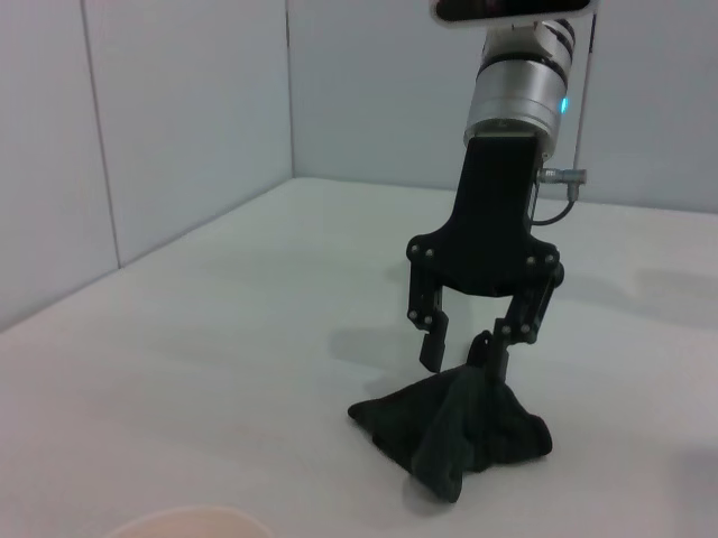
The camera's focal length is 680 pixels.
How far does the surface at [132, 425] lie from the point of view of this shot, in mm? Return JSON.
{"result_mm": 432}
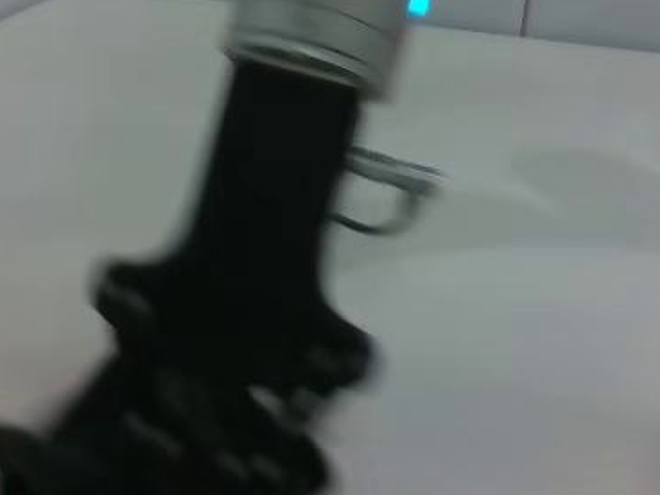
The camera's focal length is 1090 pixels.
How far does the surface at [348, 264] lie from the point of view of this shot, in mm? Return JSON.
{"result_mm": 523}
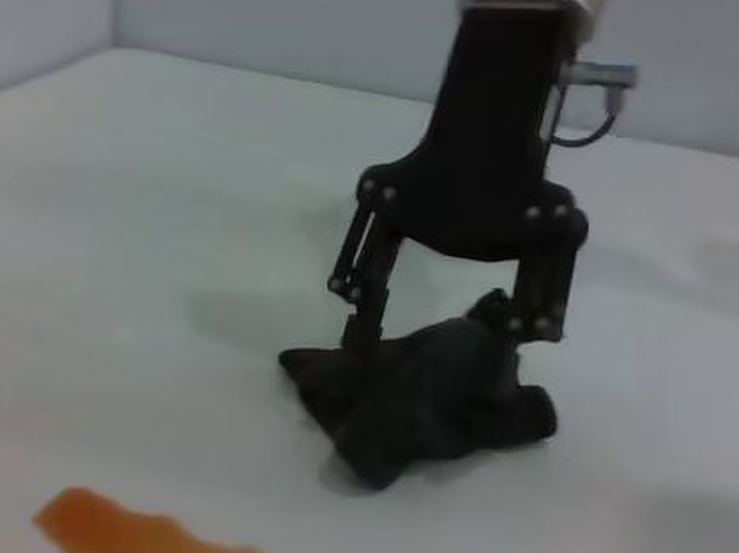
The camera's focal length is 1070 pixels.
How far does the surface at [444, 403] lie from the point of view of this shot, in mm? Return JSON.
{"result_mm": 435}
